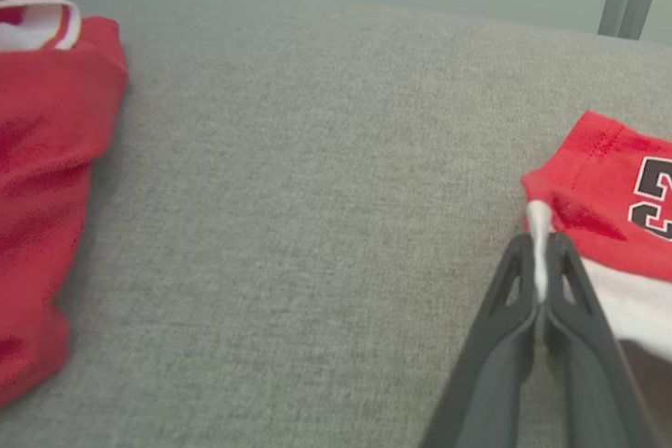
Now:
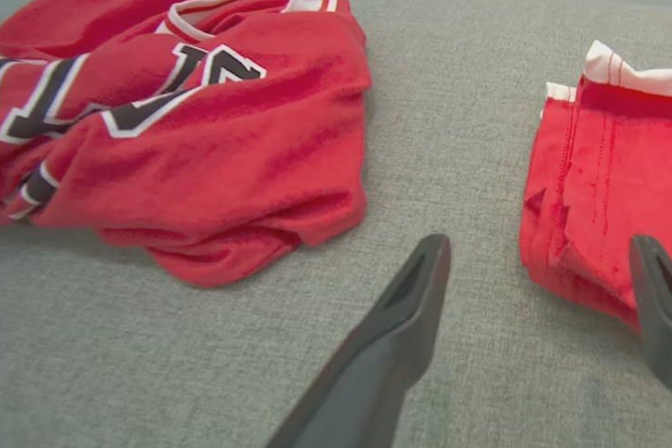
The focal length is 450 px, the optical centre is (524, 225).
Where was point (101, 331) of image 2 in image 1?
out of view
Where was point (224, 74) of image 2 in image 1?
out of view
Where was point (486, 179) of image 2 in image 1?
[262, 280]
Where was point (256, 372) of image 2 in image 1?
out of view
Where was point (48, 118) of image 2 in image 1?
out of view
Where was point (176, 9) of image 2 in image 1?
out of view
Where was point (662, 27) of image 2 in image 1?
[520, 51]
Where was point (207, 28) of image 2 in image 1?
out of view
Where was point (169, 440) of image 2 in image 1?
out of view
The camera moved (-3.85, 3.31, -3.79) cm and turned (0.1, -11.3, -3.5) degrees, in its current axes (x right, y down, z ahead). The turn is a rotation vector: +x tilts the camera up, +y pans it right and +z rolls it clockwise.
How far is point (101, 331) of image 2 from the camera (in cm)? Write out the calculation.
Same point in image 1: out of view, so can't triangulate
Depth by eye ≈ 14.4 cm
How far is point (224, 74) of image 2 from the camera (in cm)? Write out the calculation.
Same point in image 1: out of view, so can't triangulate
Depth by eye ≈ 17.4 cm
